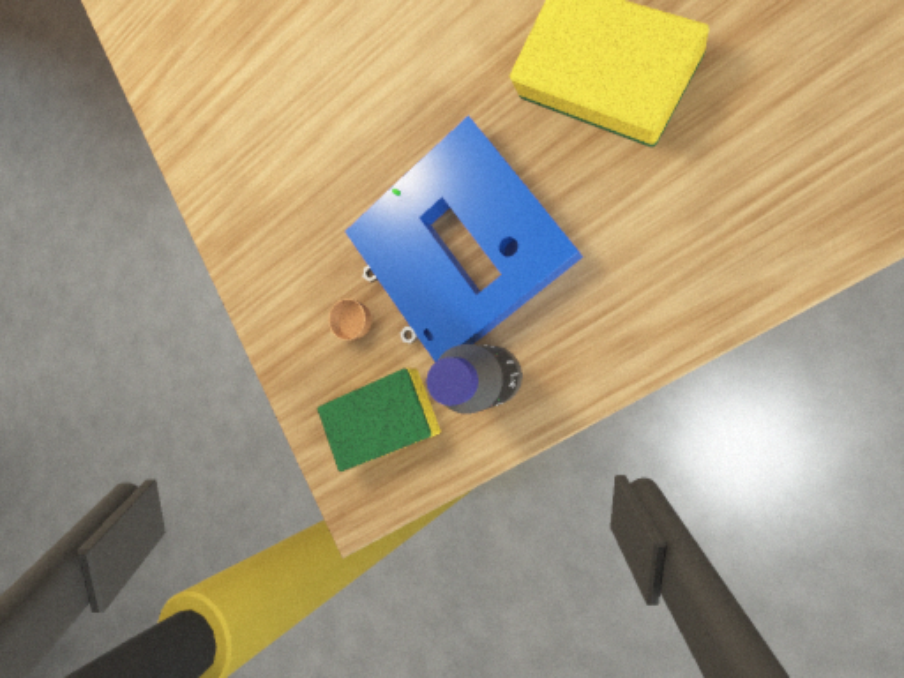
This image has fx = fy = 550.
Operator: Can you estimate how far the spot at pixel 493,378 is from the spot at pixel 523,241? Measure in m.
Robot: 0.111 m
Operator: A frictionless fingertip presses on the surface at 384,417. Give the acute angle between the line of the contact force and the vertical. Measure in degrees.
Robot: 0 degrees
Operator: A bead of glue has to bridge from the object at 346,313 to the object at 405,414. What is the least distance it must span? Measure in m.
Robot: 0.042 m
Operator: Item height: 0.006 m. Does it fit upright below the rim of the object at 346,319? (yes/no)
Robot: yes
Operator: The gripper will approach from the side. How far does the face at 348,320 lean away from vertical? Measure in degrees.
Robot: 88 degrees
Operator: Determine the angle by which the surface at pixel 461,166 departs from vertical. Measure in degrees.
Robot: 90 degrees
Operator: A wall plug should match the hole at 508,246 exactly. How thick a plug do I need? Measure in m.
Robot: 0.015 m
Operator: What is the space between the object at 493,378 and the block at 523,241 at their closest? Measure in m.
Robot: 0.006 m
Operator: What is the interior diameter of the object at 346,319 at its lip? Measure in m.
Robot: 0.033 m
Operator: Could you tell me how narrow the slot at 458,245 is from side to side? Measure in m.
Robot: 0.025 m
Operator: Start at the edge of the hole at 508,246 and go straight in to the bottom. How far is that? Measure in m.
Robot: 0.017 m
